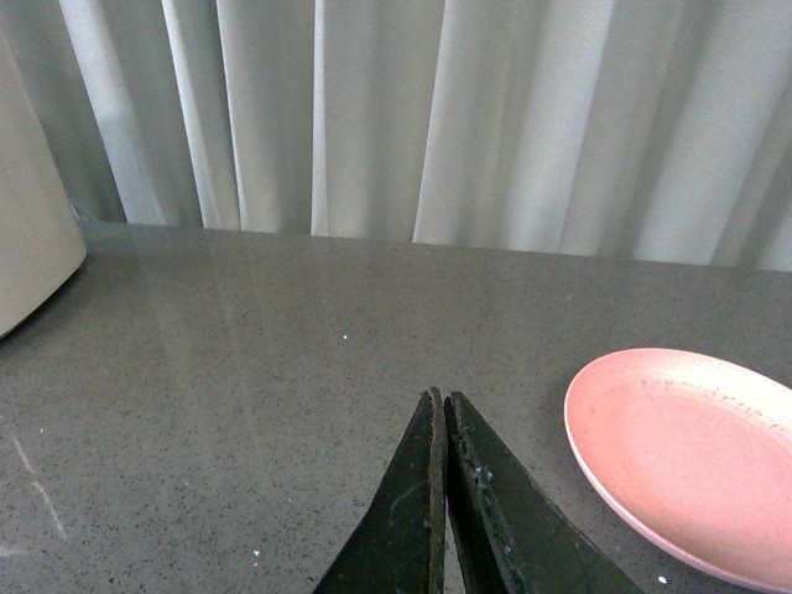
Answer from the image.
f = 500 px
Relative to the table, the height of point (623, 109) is 20.2cm.
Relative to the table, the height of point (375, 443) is 0.0cm.
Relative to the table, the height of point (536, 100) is 20.8cm.
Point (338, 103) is 20.1cm above the table.
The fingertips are 23.8cm off the table.
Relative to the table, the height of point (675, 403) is 0.0cm.
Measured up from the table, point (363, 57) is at 25.5cm.
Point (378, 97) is 20.7cm above the table.
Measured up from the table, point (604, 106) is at 20.6cm.
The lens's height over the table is 30.9cm.
